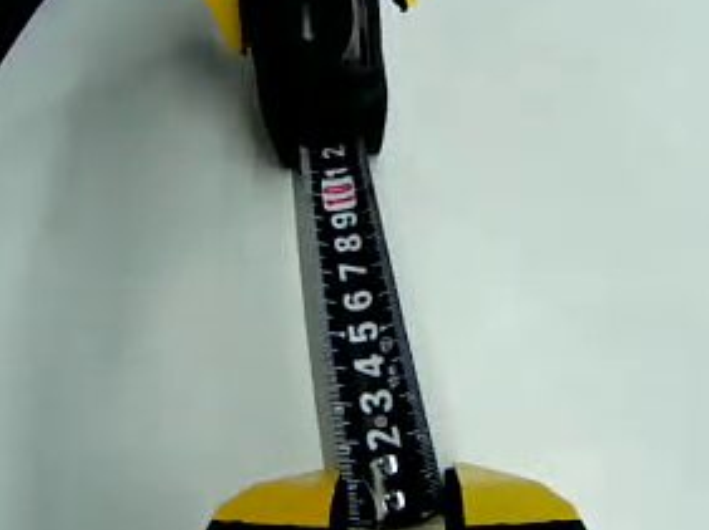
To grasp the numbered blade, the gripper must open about 2.5 cm.
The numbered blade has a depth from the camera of 13.1 cm.
